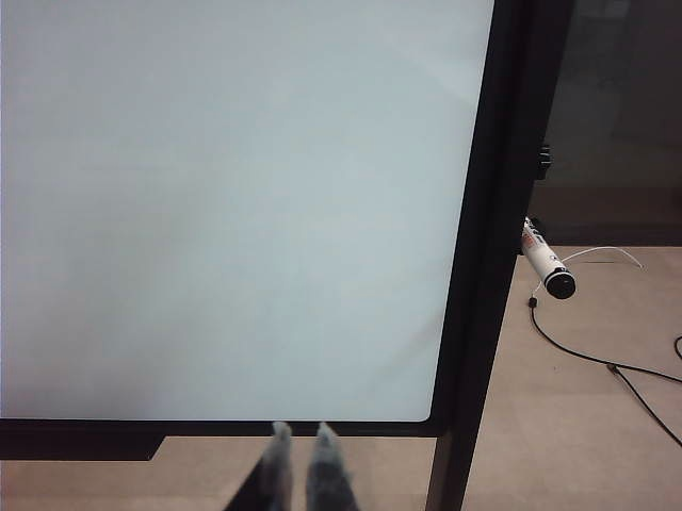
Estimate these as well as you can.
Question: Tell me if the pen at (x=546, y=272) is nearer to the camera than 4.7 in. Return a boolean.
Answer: false

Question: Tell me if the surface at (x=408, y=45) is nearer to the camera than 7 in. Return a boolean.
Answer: false

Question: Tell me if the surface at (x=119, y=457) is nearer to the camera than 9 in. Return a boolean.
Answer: false

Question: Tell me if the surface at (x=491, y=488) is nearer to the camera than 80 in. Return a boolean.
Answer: true

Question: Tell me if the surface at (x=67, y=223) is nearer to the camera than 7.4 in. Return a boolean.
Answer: false

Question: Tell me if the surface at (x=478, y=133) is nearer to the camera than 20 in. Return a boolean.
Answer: true

